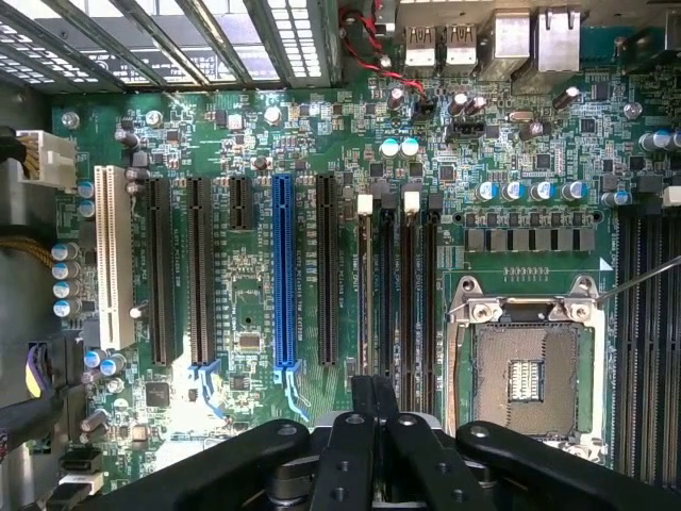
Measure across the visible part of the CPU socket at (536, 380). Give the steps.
True span ≈ 4.8 cm
Edge pixels: (475, 380), (575, 380)
Span in pixels = 575 - 475 = 100 px
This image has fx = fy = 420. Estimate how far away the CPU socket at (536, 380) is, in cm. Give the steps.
Distance from the camera = focal length × true span / span in pixels = 420 × 4.8 / 100 = 20.2 cm
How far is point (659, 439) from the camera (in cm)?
20.1
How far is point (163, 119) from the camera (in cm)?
20.3
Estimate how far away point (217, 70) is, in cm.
18.4
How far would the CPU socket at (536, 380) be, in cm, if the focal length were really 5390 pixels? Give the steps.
Distance from the camera = focal length × true span / span in pixels = 5390 × 4.8 / 100 = 258.7 cm
